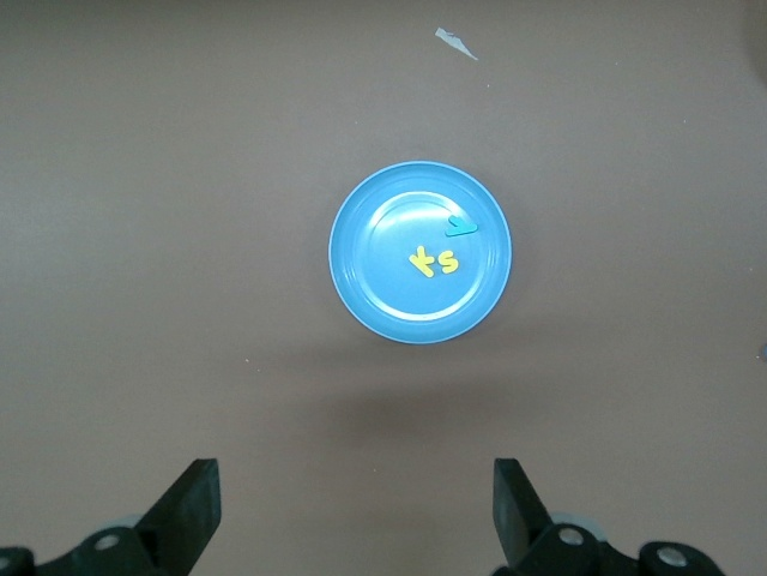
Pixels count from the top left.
How wide must the gripper open to fit around the blue plate?
[a] 11 cm
[b] 20 cm
b
Depth of the blue plate from the viewer?
[a] 26 cm
[b] 52 cm
[c] 13 cm
[d] 7 cm
b
